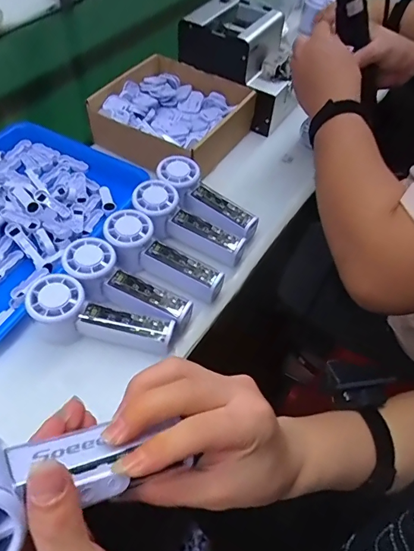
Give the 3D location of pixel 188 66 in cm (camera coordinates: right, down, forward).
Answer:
(-3.2, -35.3, 70.3)

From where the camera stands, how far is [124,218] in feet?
1.642

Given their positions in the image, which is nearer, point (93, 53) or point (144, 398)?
point (144, 398)

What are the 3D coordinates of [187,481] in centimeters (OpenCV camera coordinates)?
(-1.2, 12.8, 25.9)

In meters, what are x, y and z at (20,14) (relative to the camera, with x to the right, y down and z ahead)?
(-0.440, -0.617, 0.987)

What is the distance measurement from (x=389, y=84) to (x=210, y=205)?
354 millimetres

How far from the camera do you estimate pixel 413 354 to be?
58.8cm

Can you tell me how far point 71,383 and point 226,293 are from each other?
207 millimetres

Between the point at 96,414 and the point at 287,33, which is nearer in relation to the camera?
the point at 96,414

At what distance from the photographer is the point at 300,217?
634 mm

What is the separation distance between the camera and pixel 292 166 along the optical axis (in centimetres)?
73.4

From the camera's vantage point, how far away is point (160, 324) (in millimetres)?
439

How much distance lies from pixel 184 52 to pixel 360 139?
39.5 cm

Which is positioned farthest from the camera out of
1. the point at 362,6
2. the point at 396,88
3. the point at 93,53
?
the point at 93,53

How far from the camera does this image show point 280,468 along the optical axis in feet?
0.899

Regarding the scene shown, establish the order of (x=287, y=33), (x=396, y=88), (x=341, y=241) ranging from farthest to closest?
(x=287, y=33)
(x=396, y=88)
(x=341, y=241)

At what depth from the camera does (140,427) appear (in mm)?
238

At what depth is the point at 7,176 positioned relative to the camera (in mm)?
588

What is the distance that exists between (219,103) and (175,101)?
7.4 cm

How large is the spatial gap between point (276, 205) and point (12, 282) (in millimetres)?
511

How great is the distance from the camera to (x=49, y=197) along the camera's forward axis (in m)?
0.560

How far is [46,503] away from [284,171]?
2.192ft

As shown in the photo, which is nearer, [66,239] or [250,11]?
[66,239]
